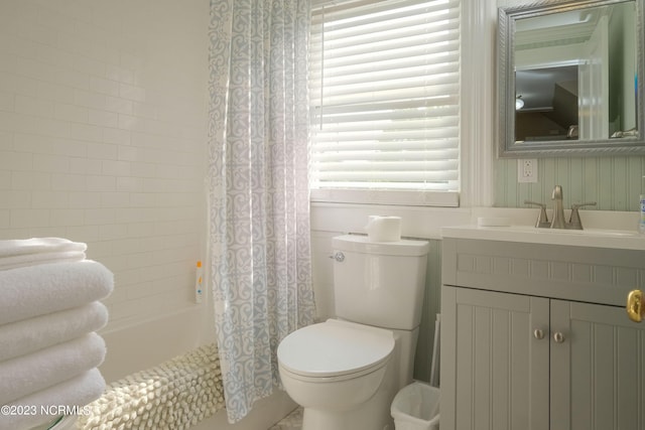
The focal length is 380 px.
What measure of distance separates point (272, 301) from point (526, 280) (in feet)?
3.90

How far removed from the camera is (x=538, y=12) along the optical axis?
5.69 ft

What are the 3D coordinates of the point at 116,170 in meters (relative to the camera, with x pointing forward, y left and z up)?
(2.16, 1.17, 0.25)

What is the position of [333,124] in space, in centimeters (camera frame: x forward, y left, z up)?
(233, -6, 55)

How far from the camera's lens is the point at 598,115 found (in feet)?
5.43

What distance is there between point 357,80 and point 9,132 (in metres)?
1.77

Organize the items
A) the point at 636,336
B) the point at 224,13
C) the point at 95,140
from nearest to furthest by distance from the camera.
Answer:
the point at 636,336 → the point at 224,13 → the point at 95,140

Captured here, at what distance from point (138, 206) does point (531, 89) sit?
2193 mm

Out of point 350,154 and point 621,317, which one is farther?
point 350,154

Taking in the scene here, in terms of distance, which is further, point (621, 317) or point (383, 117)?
point (383, 117)

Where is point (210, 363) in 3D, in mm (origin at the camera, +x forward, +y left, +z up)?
(1639, 483, -637)

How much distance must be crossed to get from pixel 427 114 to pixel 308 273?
1081 mm

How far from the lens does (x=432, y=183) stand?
2055 mm

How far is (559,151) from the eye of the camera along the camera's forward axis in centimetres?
170

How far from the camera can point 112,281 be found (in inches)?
28.6

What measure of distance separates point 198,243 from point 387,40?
1762mm

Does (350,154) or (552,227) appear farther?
(350,154)

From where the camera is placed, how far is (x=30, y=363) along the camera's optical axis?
0.61 m

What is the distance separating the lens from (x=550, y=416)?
127 centimetres

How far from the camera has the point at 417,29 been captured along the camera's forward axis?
2.08 m

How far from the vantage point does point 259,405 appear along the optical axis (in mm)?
1891

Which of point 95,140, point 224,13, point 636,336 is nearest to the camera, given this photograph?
point 636,336

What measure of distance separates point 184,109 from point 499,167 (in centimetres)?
194
